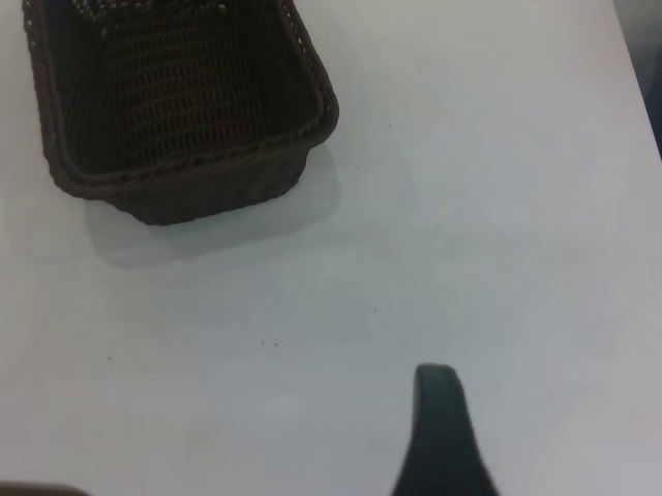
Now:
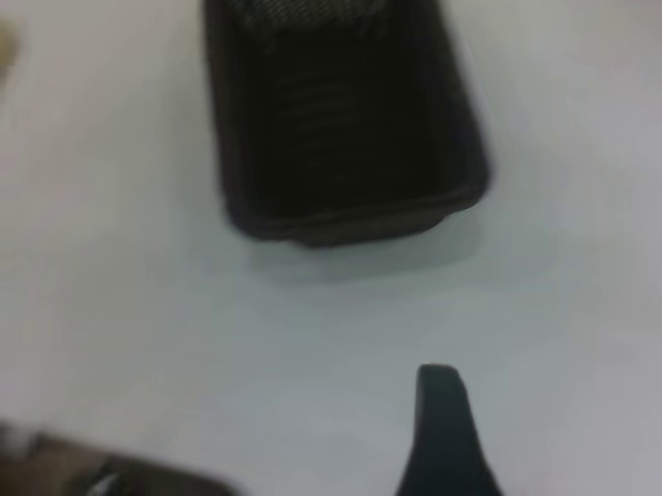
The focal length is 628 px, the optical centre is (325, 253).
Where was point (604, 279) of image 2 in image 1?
[451, 223]
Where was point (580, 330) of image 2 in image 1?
[436, 271]
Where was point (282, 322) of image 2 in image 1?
[132, 304]
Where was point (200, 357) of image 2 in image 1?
[37, 353]
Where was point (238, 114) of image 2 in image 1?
[59, 81]
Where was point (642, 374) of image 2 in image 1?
[498, 303]
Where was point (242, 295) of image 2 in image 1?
[83, 282]
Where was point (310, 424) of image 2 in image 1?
[172, 403]
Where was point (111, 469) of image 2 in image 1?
out of view
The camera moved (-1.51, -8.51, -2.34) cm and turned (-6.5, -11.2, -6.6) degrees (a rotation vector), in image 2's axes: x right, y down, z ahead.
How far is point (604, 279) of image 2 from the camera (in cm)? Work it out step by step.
In image 1: (451, 223)
Lens distortion: small
With the camera's turn undone = (451, 223) rotated by (6.5, 11.2, 6.6) degrees = (595, 170)
Shift in y = 170 - 279 = -109 px
Pixels from centre = 170 - 253 = -83 px
Depth = (focal length * move down - pixels from centre * move ahead) / shift = (628 * (-8.51) - (-83) * (-2.34)) / (-109) = (-5344.28 - 194.22) / (-109) = -5538.5 / (-109) = 50.8 cm
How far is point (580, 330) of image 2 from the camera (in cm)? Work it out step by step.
In image 1: (436, 271)
Lens distortion: small
With the camera's turn undone = (436, 271) rotated by (6.5, 11.2, 6.6) degrees = (570, 219)
Shift in y = 219 - 330 = -111 px
Pixels from centre = 219 - 253 = -34 px
Depth = (focal length * move down - pixels from centre * move ahead) / shift = (628 * (-8.51) - (-34) * (-2.34)) / (-111) = (-5344.28 - 79.56) / (-111) = -5423.84 / (-111) = 48.9 cm
